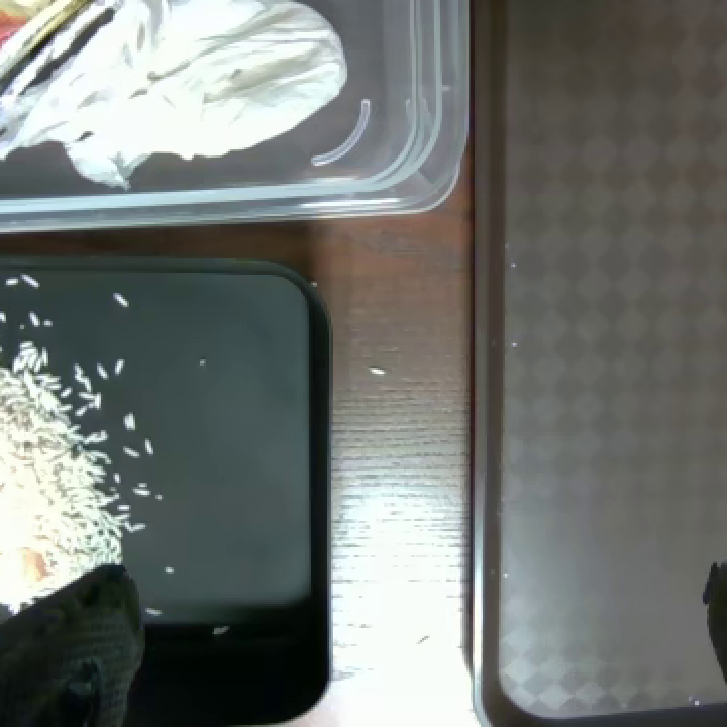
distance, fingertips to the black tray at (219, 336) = 18.8 centimeters
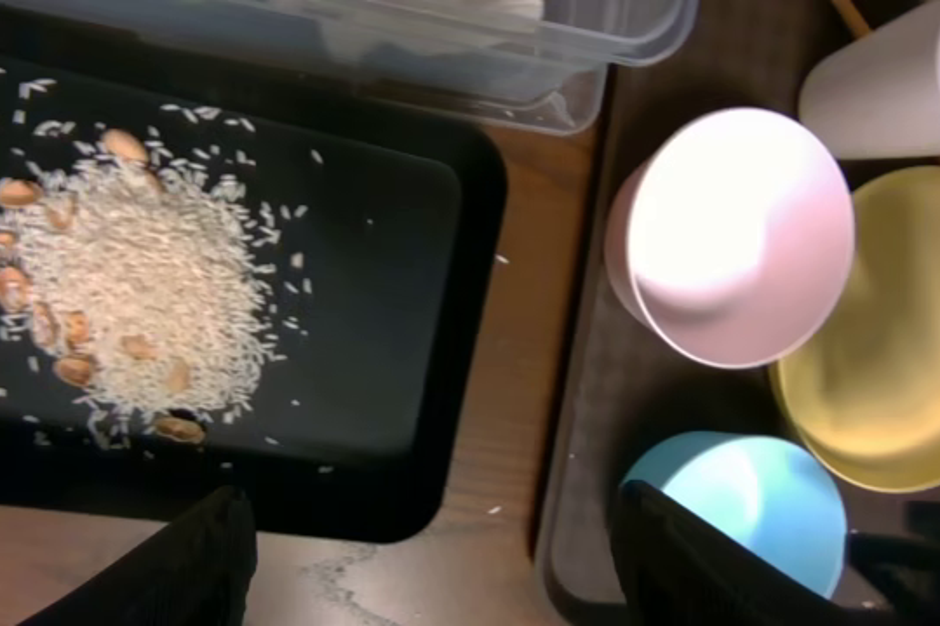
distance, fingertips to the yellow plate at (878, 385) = 36.3 centimeters
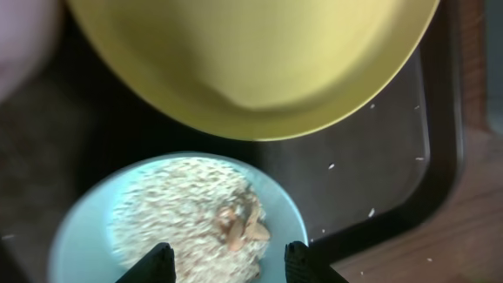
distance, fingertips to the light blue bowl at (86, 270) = 7.9 centimeters
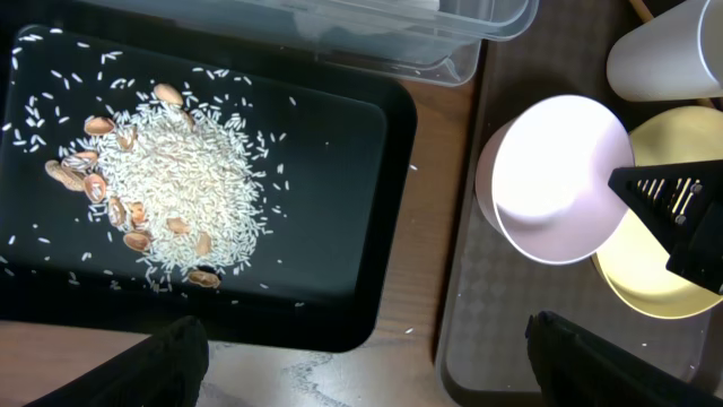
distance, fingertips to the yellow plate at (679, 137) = 37.2 centimeters
